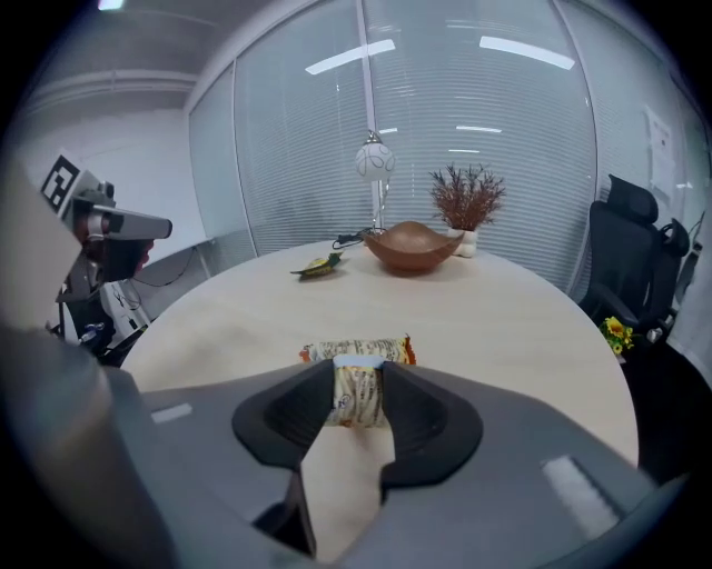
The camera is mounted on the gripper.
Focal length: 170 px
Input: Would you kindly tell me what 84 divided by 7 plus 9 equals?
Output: Twenty-one
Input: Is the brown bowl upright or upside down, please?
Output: Upright
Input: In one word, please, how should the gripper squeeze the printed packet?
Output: Gently
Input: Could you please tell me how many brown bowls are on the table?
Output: One bowl
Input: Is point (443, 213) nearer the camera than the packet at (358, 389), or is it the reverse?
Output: The packet at (358, 389).
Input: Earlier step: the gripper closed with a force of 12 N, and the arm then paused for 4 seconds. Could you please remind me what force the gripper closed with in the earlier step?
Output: The gripper closed with a force of 12 N.
